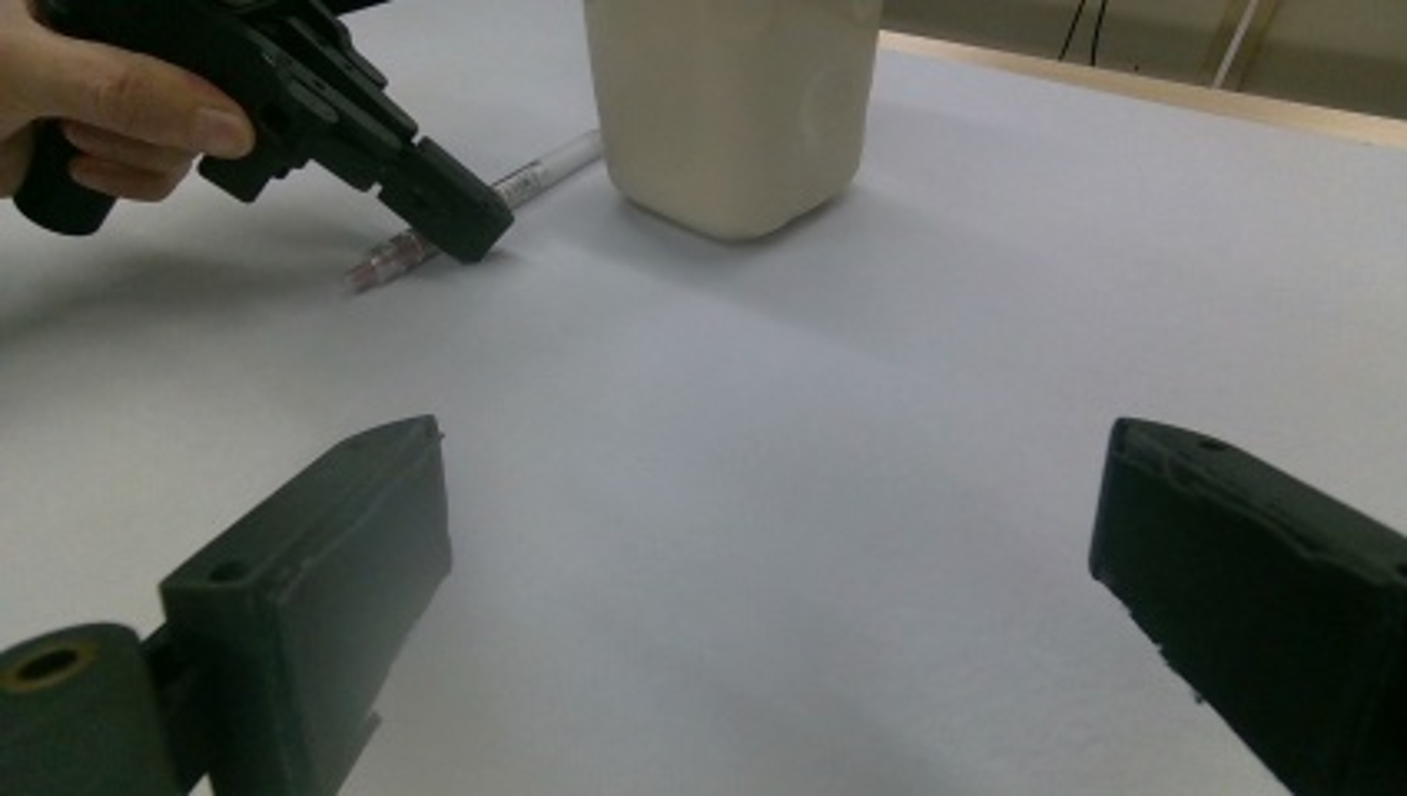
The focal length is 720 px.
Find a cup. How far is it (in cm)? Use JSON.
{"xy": [741, 101], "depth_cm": 21.8}
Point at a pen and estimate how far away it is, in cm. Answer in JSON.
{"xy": [542, 164], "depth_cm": 30.0}
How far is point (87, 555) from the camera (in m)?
0.169
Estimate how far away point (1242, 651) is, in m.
0.069
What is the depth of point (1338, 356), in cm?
20.5
